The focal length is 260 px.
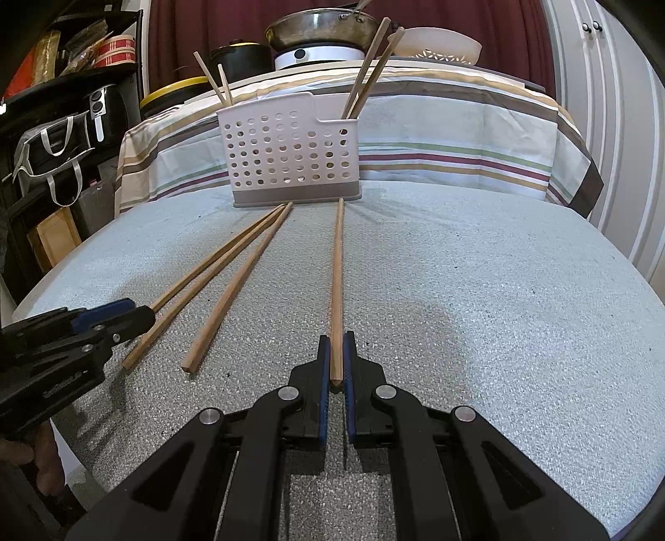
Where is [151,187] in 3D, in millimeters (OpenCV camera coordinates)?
(-554, -281, 586)

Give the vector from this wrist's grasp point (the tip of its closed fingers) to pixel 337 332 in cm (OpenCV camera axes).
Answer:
(0.0, -0.8, 0.7)

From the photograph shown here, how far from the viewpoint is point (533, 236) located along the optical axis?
0.720 ft

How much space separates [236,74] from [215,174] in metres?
0.351

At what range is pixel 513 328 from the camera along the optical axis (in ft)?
0.418

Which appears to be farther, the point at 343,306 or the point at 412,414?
the point at 343,306

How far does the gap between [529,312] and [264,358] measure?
0.564 feet

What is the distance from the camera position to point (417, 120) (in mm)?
388

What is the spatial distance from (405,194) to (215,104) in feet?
1.596

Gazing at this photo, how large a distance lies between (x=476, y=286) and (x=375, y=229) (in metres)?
0.113

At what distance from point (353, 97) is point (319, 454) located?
0.313 metres

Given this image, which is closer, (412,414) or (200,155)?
(412,414)

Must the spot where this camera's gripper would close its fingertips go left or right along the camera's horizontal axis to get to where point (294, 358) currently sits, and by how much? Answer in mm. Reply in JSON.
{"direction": "left", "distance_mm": 22}

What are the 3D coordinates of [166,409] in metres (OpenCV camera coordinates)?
(-0.090, 0.069, 0.101)

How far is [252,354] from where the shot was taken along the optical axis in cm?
13.2

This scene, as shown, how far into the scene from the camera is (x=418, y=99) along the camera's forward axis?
36.2 centimetres

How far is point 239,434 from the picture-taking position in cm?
6.1

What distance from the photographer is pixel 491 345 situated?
121 mm

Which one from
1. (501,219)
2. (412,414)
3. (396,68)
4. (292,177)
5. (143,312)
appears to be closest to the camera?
(412,414)

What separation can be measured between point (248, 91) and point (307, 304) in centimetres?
53.0

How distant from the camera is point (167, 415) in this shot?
3.87 inches

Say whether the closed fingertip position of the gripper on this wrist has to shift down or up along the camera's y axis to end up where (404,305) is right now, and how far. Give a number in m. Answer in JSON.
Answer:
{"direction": "up", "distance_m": 0.021}

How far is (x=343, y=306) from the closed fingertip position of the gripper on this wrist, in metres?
0.035

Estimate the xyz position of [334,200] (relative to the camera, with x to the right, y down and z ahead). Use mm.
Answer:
(-1, -103, 317)

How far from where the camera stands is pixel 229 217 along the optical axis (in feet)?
1.000

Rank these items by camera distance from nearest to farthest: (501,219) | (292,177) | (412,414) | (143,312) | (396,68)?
(412,414)
(143,312)
(501,219)
(292,177)
(396,68)

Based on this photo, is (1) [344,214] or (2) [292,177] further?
(2) [292,177]
